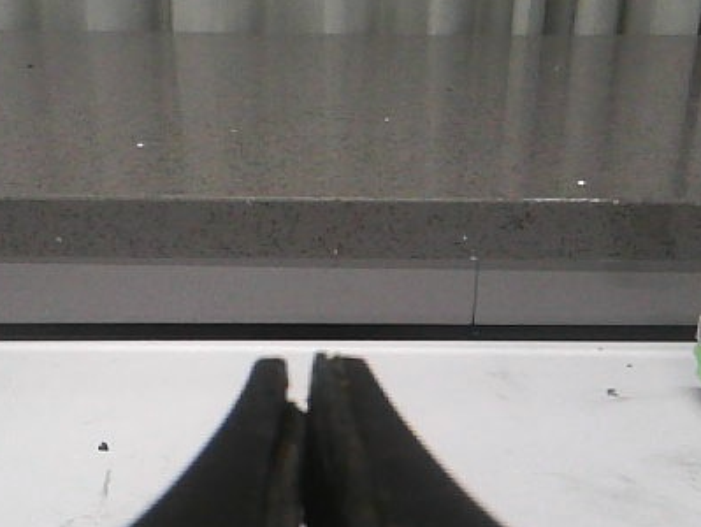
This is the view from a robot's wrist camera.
From where the picture was taken, the spot at (563, 348) is about 541 millimeters away.
The depth at the spot at (62, 415) is 462 millimeters.
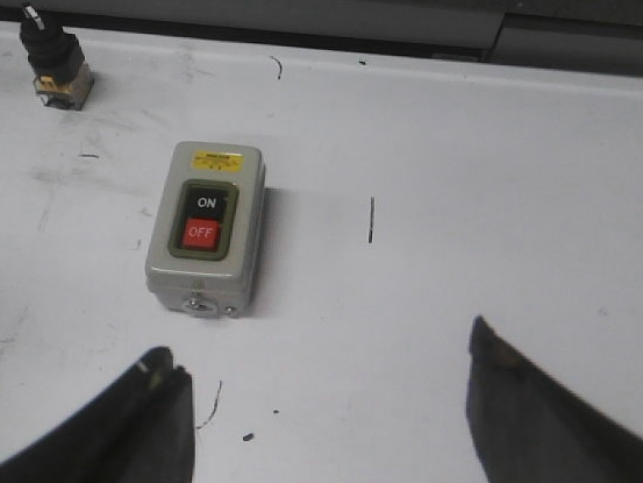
From where the picture was taken, the spot at (408, 219) is about 396 millimeters away.
The depth at the spot at (144, 92) is 443 millimeters.
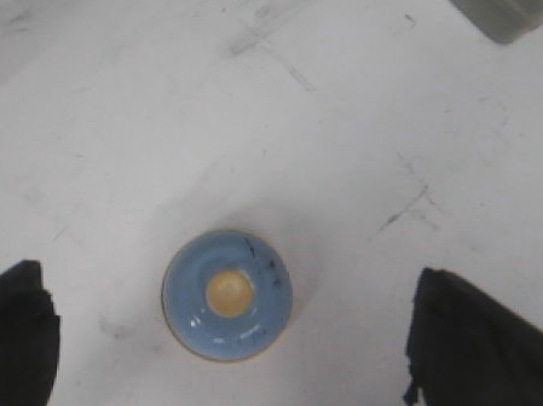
From where the picture was taken, the spot at (383, 178) is about 301 millimeters away.
The depth at the spot at (10, 349) is 90 millimeters.
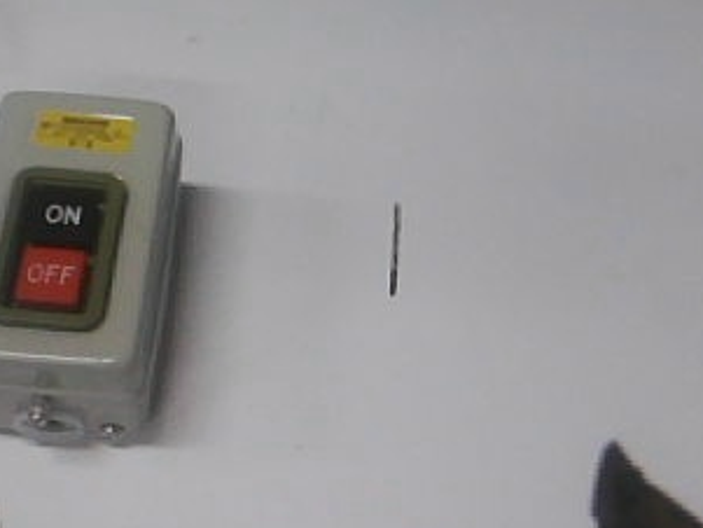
From where the picture was taken, the spot at (594, 213) is about 410 millimeters away.
The depth at the spot at (379, 381) is 367 millimeters.
